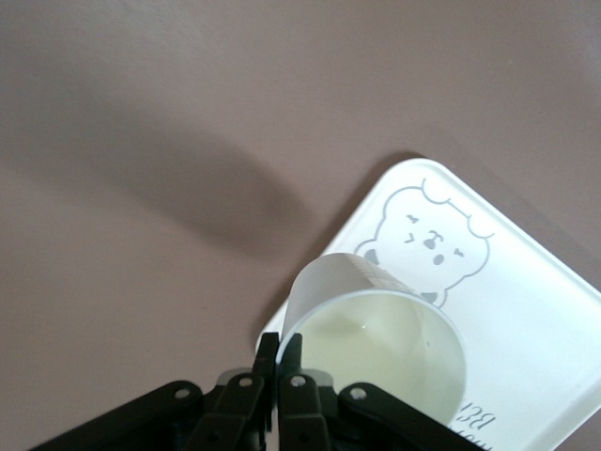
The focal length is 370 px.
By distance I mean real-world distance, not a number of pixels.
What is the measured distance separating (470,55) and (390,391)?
0.232 metres

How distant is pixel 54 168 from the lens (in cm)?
26.5

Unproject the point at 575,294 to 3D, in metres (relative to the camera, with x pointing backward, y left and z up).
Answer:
(-0.314, -0.237, -0.057)

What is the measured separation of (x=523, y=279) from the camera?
30.8 cm

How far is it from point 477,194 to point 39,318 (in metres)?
0.370

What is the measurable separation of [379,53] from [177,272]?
0.225m

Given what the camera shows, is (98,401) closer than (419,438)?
No

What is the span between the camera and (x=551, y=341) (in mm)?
328

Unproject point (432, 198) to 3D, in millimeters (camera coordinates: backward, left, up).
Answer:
(-283, -100, 24)

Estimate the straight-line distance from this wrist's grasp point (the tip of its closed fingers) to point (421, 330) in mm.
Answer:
73

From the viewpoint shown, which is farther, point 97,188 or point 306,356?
point 97,188

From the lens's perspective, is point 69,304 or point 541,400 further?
point 541,400

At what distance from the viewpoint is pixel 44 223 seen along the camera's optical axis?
27.6 cm

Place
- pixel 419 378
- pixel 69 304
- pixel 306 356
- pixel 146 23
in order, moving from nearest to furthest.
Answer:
pixel 419 378 < pixel 306 356 < pixel 146 23 < pixel 69 304

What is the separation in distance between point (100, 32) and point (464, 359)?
0.948 ft

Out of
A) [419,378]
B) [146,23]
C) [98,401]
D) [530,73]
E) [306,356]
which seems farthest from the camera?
[98,401]

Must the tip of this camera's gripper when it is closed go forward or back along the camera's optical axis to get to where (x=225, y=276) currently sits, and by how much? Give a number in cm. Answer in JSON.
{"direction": "forward", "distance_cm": 13.2}

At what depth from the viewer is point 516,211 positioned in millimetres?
294

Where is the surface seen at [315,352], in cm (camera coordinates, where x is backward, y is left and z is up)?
(-21.2, -0.7, -7.2)

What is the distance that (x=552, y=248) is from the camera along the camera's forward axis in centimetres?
30.5

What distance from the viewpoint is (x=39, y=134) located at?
0.848 ft

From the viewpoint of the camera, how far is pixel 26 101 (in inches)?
9.92

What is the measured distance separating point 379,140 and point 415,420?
0.211 metres

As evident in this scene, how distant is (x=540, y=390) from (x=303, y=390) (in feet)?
1.101

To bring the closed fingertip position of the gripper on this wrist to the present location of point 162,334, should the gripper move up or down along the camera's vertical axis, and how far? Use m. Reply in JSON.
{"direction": "down", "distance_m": 0.027}

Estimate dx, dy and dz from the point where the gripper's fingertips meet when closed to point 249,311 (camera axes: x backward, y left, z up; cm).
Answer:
(-14.2, 3.5, -0.7)

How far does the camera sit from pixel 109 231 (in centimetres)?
28.1
